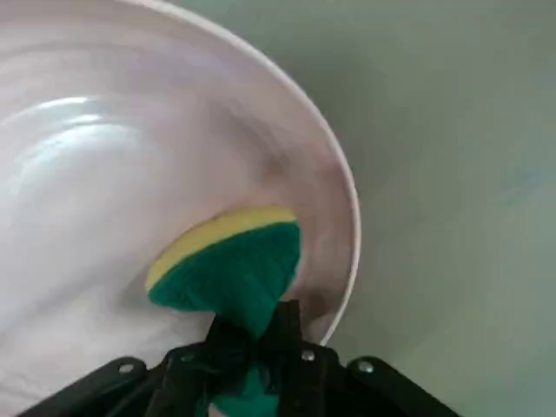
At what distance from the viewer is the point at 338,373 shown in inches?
3.97

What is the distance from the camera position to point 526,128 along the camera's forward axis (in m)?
0.177

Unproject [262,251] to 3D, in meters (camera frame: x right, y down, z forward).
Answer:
(-0.007, 0.016, 0.139)

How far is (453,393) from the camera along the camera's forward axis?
24.7cm

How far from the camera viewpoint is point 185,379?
9.1 cm

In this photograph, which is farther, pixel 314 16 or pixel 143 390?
pixel 314 16

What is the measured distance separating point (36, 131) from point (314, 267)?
12.7cm

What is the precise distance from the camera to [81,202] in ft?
0.446

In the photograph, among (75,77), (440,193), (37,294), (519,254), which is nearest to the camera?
(75,77)

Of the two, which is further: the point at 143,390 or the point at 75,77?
the point at 75,77

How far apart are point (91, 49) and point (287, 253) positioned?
0.335 feet

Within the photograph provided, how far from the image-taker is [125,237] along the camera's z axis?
0.477ft

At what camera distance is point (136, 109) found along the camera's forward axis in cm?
12.8

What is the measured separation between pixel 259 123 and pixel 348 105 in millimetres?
44

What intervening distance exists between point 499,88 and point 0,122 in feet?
0.703

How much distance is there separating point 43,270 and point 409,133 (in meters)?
0.176

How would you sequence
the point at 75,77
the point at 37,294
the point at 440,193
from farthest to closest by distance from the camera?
the point at 440,193 → the point at 37,294 → the point at 75,77

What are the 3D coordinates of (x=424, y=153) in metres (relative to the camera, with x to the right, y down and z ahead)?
(0.072, -0.030, 0.168)

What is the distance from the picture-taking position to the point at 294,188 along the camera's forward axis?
151 mm

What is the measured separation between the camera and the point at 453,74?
15.6cm

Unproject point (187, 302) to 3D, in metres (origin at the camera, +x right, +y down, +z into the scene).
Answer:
(-0.040, 0.039, 0.143)

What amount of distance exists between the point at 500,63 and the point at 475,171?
53 mm

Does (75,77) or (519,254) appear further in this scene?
(519,254)
